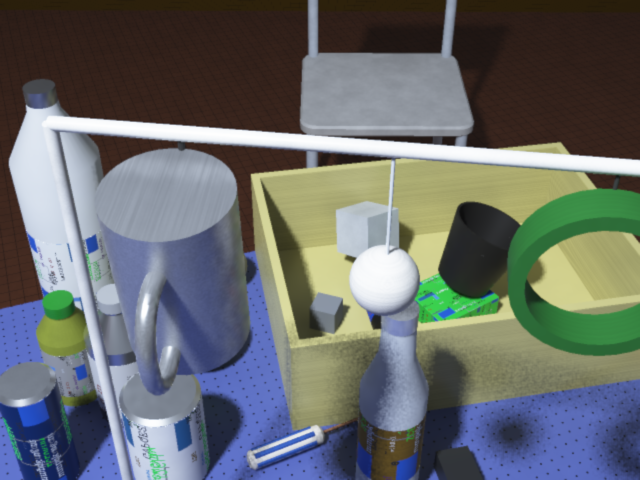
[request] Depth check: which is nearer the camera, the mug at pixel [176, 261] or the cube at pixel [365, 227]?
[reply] The mug.
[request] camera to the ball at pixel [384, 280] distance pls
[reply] 462mm.
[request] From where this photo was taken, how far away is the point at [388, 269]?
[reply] 463mm.
